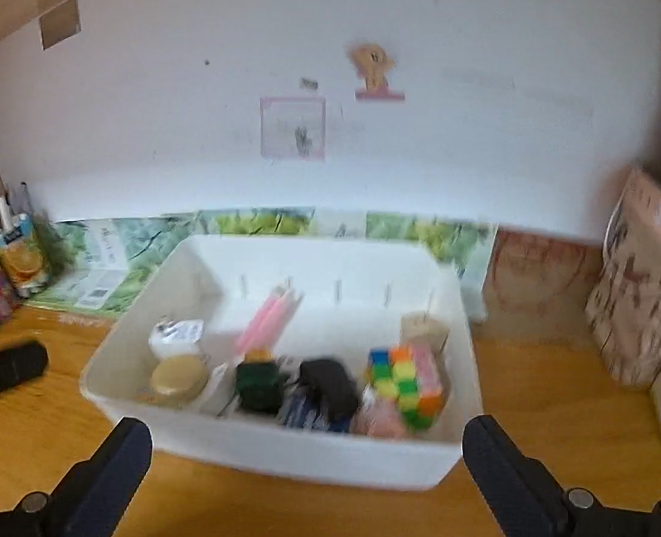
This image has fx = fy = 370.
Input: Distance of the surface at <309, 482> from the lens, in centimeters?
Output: Roughly 26.8 centimeters.
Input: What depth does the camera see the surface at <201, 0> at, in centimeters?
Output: Roughly 31.2 centimeters from the viewpoint.
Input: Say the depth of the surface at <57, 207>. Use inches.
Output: Its depth is about 19.3 inches.
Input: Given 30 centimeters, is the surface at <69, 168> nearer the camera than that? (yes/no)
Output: No
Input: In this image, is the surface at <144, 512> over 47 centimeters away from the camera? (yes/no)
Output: No
